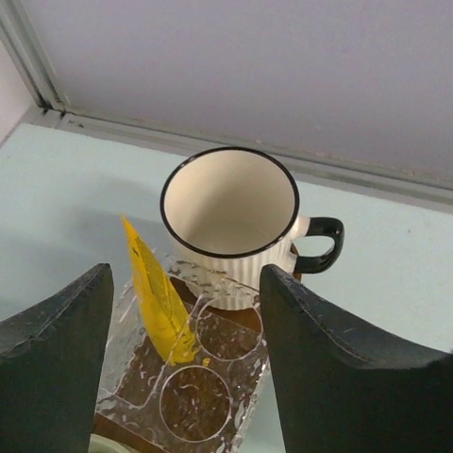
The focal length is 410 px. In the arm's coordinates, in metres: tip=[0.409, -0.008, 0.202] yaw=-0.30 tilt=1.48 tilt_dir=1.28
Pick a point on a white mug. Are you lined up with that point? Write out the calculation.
White mug: pixel (234, 222)
Where the gripper would land if it went straight down: (230, 383)
Gap right in the picture ≈ 0.013 m
Gap up in the picture ≈ 0.113 m
Picture right, in the arm's axes = (cos(yaw), sin(yaw)) = (cos(-0.30), sin(-0.30)) = (0.955, -0.296)
Picture up, in the arm's axes = (-sin(yaw), cos(yaw)) = (0.296, 0.955)
Move = gap right × picture right + gap up × picture up = 0.013 × (0.955, -0.296) + 0.113 × (0.296, 0.955) = (0.046, 0.104) m
Target = tip + move = (0.409, -0.008) + (0.046, 0.104) = (0.455, 0.096) m
Distance to move = √(0.046² + 0.104²) = 0.114 m
Lined up (within 0.02 m)? 0.114 ≥ 0.02, so no
